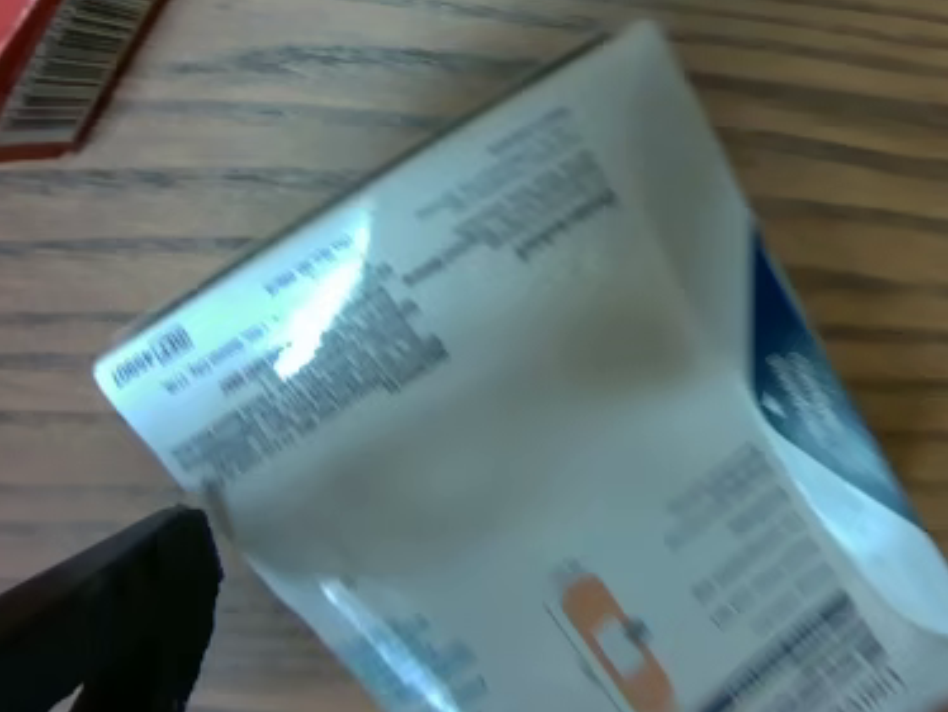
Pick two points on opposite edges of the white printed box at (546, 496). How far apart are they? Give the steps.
True span ≈ 7.6 cm
Opposite edges: (310, 627), (820, 345)
Span in the image = sqrt((820 - 310)^2 + (627 - 345)^2) = 583 px
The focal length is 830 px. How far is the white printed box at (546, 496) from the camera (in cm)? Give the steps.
Depth = focal length * true span / span in the image = 830 * 7.6 / 583 = 10.8 cm
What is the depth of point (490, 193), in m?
0.10
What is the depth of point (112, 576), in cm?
7.8
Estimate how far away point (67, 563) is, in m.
0.08
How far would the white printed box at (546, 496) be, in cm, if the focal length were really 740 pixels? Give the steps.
Depth = focal length * true span / span in the image = 740 * 7.6 / 583 = 9.6 cm
